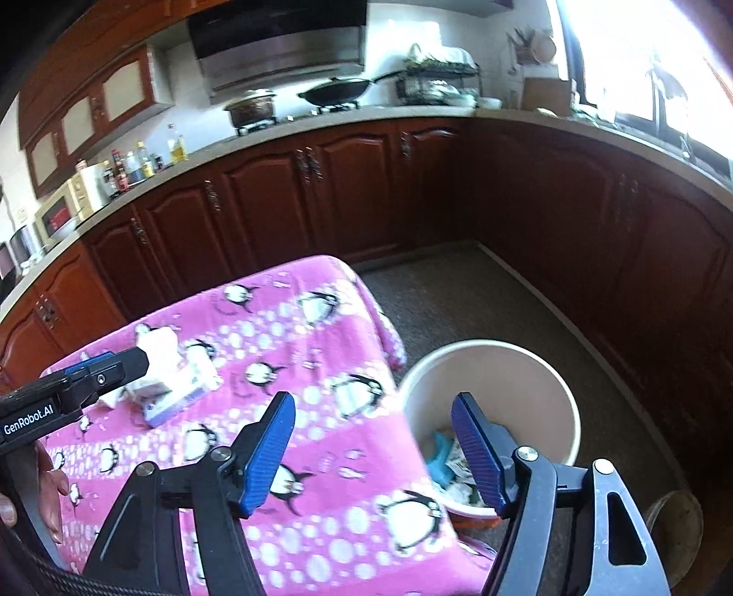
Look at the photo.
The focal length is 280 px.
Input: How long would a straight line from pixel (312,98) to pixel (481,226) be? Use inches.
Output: 43.0 in.
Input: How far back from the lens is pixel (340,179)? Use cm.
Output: 109.5 cm.
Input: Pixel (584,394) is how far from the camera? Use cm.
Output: 76.4 cm.
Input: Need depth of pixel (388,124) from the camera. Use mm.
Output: 977 mm.
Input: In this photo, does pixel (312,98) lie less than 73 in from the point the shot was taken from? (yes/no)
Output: Yes.
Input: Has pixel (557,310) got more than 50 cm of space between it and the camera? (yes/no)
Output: Yes.
